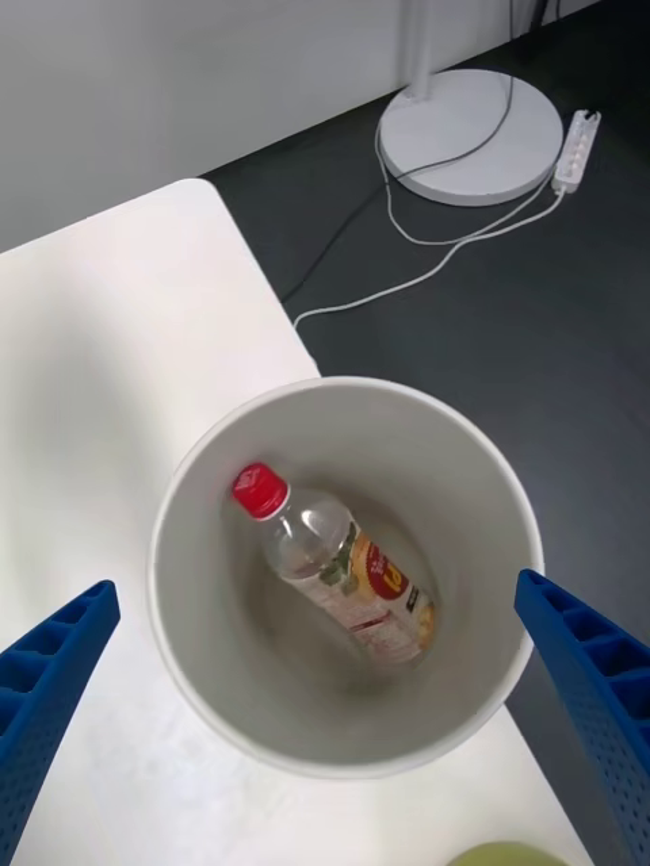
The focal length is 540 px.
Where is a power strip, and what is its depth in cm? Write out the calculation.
Pixel: (572, 164)
Opposite edges: (564, 147), (588, 155)
Apparent size = √((588 − 564)² + (155 − 147)²) = 25 px
True size ≈ 7.7 cm
Depth = focal length × true size / apparent size = 540 × 7.7 / 25 = 166.3 cm
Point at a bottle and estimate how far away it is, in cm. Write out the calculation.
Pixel: (317, 545)
Opposite edges: (303, 594), (360, 529)
Apparent size = √((360 − 303)² + (594 − 529)²) = 86 px
True size ≈ 6.1 cm
Depth = focal length × true size / apparent size = 540 × 6.1 / 86 = 38.3 cm
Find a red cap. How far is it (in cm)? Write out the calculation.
Pixel: (260, 491)
Opposite edges: (241, 471), (277, 508)
Apparent size = √((277 − 241)² + (508 − 471)²) = 52 px
True size ≈ 3.5 cm
Depth = focal length × true size / apparent size = 540 × 3.5 / 52 = 36.3 cm
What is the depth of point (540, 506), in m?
1.214
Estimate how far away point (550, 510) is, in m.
1.209
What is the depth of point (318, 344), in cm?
145.5
